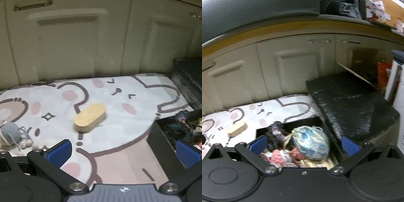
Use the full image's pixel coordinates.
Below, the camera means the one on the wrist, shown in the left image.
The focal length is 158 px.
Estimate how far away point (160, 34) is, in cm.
46.9
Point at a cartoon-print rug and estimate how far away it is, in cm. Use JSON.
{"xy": [115, 98], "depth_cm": 45.1}
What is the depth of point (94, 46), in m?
0.44
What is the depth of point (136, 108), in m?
0.43
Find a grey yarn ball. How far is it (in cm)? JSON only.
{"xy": [10, 133], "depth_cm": 26.8}
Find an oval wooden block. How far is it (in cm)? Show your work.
Location: (90, 117)
Opposite edges: (83, 109), (96, 126)
Size in the image = √((96 − 83)² + (126 − 109)²) = 21 px
True size ≈ 5.2 cm
Depth = focal length × true size / size in the image = 158 × 5.2 / 21 = 39.1 cm
